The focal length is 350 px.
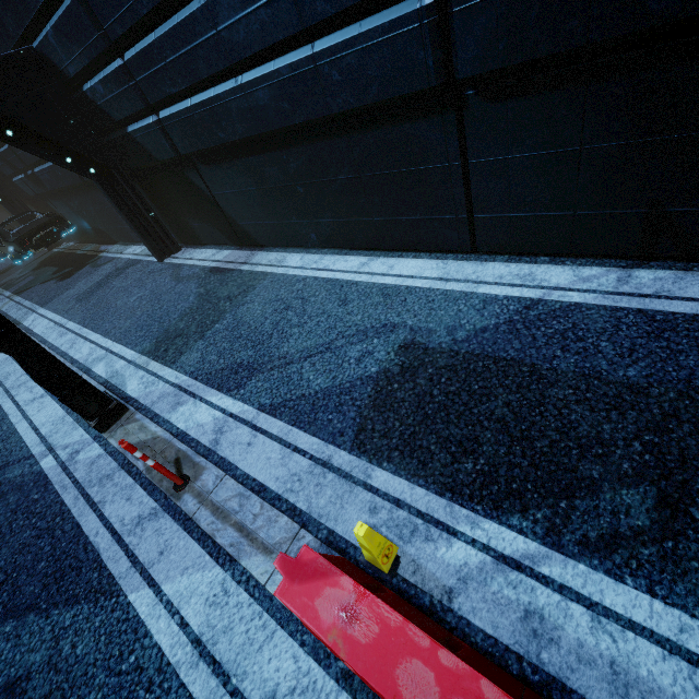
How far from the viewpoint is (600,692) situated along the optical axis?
6.81ft

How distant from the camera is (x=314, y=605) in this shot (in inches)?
84.3

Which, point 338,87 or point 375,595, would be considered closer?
point 375,595

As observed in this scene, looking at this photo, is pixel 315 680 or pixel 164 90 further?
pixel 164 90

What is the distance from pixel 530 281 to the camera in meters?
4.65

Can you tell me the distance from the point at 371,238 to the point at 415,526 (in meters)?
4.90

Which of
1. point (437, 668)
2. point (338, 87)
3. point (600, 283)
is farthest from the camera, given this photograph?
point (338, 87)

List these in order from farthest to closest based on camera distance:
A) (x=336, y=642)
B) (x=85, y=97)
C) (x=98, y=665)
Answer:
(x=85, y=97) → (x=98, y=665) → (x=336, y=642)

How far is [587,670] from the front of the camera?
2.14 metres

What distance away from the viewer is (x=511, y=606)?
8.05ft

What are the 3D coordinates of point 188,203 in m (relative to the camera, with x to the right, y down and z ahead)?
(-4.13, -3.74, 8.95)

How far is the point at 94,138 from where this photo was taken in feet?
27.6

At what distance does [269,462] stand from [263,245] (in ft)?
20.2

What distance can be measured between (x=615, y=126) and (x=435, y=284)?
8.44ft

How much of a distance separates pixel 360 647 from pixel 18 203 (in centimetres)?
2262

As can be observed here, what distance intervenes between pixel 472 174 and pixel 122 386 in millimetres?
6640

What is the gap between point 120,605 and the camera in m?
3.41

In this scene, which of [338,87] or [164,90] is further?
[164,90]

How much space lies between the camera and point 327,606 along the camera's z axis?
2.12m

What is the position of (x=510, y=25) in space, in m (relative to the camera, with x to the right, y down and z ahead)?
(1.49, -3.00, 3.24)

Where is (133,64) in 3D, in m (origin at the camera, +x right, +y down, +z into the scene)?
(-3.83, -5.05, 6.20)

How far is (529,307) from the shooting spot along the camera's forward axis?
4336mm

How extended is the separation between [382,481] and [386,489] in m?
0.09
